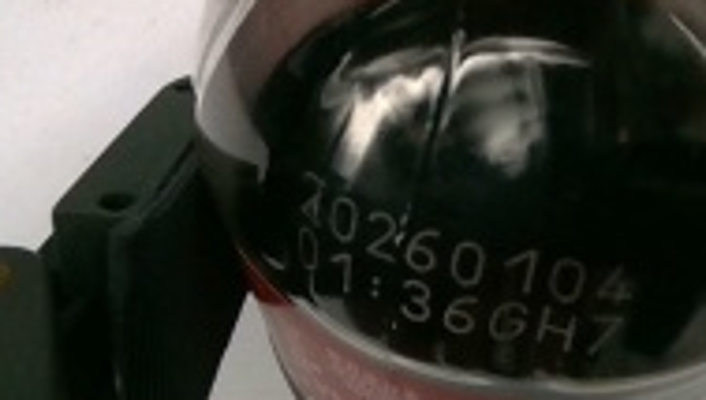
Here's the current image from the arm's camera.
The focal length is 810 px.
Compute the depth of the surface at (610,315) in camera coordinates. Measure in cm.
Depth: 6.8 centimetres.

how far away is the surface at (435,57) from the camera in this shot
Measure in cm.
It's roughly 6.7 centimetres from the lens.

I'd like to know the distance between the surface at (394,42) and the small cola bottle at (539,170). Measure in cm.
That's roughly 1.6 centimetres.

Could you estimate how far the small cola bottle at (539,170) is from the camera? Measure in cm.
The small cola bottle at (539,170) sits about 6.6 centimetres away.

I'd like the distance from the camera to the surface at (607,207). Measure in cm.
It's roughly 6.6 centimetres from the lens.

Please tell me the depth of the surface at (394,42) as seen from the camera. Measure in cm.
Roughly 6.8 centimetres from the viewpoint.

